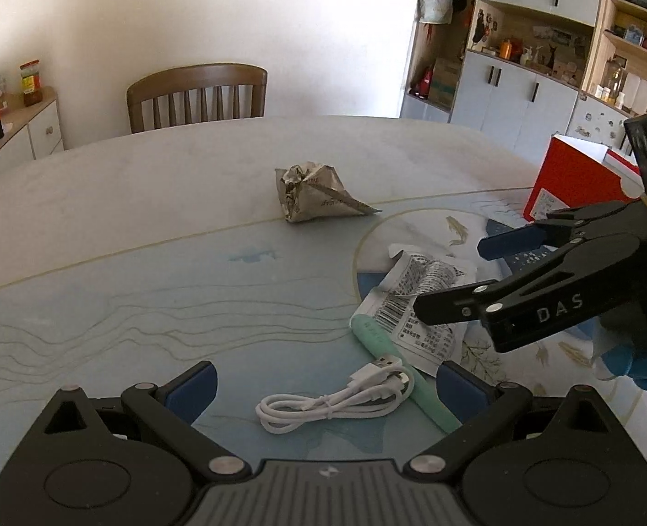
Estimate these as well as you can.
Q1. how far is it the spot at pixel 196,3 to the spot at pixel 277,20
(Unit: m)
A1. 0.27 m

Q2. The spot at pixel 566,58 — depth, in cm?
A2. 159 cm

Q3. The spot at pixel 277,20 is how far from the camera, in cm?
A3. 90 cm

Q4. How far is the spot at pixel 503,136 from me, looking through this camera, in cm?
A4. 203 cm

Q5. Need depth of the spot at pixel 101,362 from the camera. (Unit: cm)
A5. 16 cm

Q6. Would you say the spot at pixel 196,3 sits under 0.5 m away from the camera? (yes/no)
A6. No

